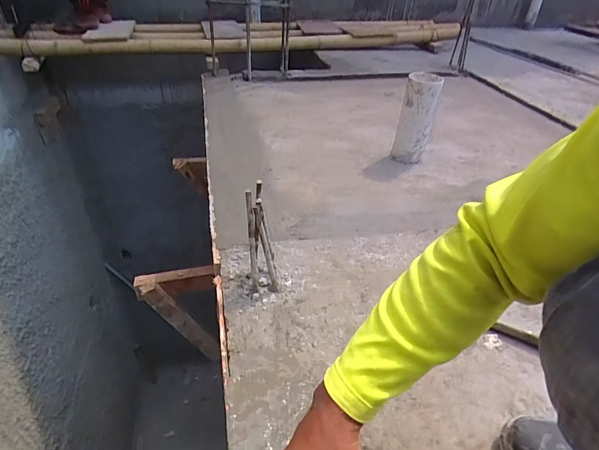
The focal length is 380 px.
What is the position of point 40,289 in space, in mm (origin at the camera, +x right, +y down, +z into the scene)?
(-1600, 396, 2359)

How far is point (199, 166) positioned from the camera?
6.645 feet

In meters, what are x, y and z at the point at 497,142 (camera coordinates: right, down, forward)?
(0.635, -0.264, 1.225)

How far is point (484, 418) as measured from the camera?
0.497 m

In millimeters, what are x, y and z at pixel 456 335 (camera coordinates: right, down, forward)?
(134, 94, 327)

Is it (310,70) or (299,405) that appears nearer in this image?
(299,405)

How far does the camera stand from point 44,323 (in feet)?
7.761

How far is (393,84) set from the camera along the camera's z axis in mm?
1696

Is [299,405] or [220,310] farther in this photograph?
[220,310]

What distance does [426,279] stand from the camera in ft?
1.080

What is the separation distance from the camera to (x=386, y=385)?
1.088ft

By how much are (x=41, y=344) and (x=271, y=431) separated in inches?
94.06

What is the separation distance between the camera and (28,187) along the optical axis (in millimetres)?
2401

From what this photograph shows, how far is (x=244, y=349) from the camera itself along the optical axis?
0.560m

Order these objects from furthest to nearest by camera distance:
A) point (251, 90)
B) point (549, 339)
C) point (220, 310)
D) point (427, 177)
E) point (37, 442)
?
point (37, 442)
point (251, 90)
point (427, 177)
point (220, 310)
point (549, 339)

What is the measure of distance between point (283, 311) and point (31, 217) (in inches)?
95.00

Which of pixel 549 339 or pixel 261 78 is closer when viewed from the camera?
pixel 549 339

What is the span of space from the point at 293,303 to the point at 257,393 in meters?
0.165

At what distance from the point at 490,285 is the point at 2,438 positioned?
237.3 cm

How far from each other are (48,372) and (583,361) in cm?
282.7

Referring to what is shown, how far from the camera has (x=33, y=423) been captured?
2.089 meters

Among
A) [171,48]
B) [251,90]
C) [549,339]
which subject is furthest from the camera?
[171,48]

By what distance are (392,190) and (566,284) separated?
78.4cm
